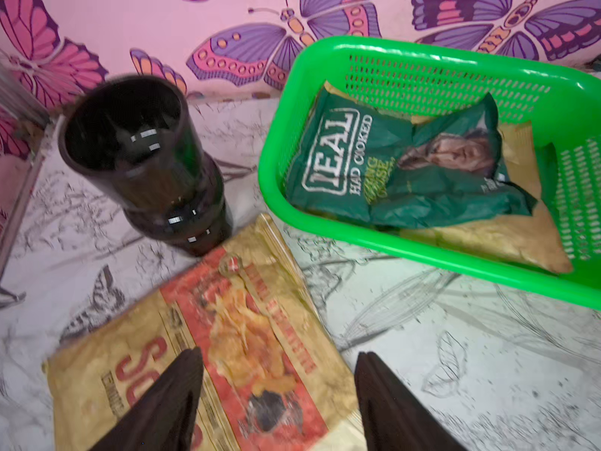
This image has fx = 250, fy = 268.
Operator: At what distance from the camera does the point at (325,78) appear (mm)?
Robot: about 345 mm
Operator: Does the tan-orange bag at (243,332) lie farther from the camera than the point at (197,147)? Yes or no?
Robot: yes
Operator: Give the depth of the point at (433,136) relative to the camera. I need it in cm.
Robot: about 33.5 cm
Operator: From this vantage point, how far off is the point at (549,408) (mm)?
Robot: about 274 mm
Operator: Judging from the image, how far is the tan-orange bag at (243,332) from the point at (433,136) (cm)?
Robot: about 32.2 cm
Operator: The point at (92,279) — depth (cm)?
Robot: about 30.1 cm
